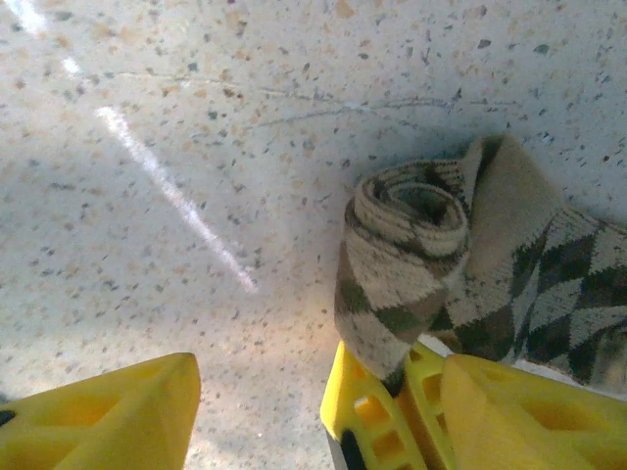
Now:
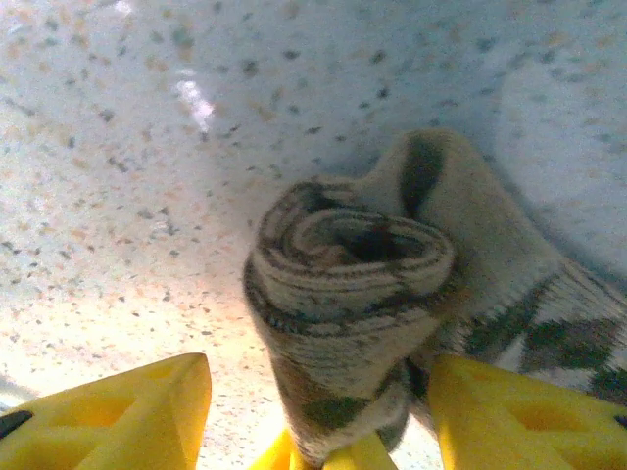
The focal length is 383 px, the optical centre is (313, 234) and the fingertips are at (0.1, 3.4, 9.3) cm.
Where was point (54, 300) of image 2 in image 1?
[130, 327]
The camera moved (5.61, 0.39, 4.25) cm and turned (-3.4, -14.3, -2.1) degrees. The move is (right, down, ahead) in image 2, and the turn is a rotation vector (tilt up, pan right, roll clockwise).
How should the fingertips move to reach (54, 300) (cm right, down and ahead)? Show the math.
Same point in image 1: (130, 327)
Lens distortion: small
Without the rotation = (130, 327) rotated by (3.4, 14.3, 2.1) degrees = (236, 292)
Shift in x = 236 - 54 = 182 px
Pixels from centre = 236 - 313 = -77 px
Depth = (focal length * move right - pixels from centre * move ahead) / shift = (383 * 5.61 - (-77) * 4.25) / 182 = (2148.63 - (-327.25)) / 182 = 2475.88 / 182 = 13.6 cm
Right of the camera = (x - centre x) * depth / focal length = (54 - 313) * 13.6 / 383 = -9.2 cm
Down from the camera = (y - centre y) * depth / focal length = (300 - 234) * 13.6 / 383 = 2.3 cm
Offset = (right, down, depth) - fingertips = (-9.2, 2.3, 13.6) - (0.1, 3.4, 9.3) = (-9.3, -1.1, 4.3) cm
Between the fingers? no
